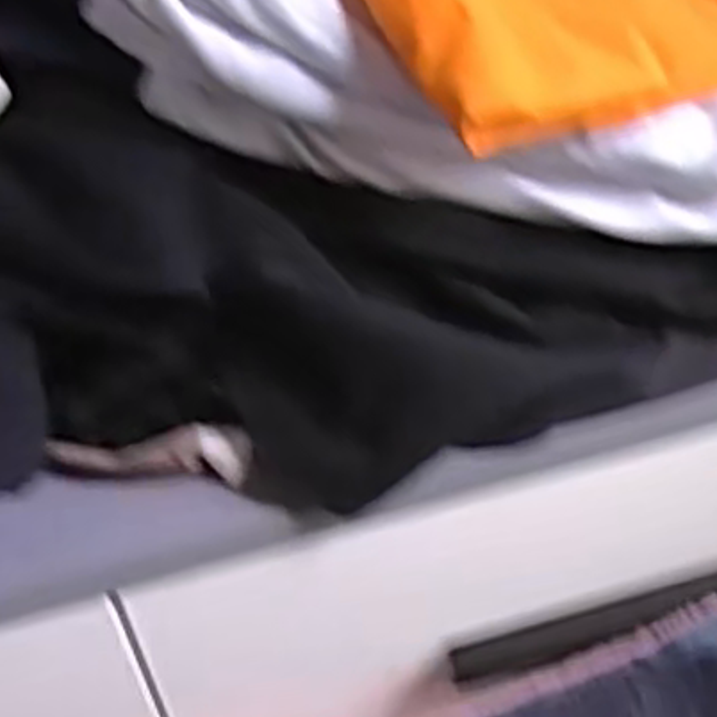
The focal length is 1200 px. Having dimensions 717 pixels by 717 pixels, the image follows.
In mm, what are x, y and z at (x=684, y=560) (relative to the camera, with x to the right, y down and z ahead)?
(150, 93, 543)

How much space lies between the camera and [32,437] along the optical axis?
437mm

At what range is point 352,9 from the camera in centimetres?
44.2

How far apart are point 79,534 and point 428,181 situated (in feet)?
0.61

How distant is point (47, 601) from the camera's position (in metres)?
0.46

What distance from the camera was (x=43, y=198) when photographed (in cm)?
43.8

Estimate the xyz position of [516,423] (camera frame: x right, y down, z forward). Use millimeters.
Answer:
(61, 25, 460)

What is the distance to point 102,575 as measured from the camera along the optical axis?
465 millimetres

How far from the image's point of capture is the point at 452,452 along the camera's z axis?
458 millimetres

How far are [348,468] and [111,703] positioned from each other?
0.604 ft

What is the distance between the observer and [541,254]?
1.588 ft

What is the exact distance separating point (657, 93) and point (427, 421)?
155mm

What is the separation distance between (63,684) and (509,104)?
0.32m

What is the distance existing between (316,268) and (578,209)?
0.11 meters

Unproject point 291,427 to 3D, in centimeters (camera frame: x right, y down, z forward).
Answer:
(-2.3, 2.5, 45.0)

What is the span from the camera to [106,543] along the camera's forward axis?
0.47 m

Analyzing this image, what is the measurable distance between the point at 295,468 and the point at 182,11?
16.8 centimetres

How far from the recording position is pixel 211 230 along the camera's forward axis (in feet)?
1.49
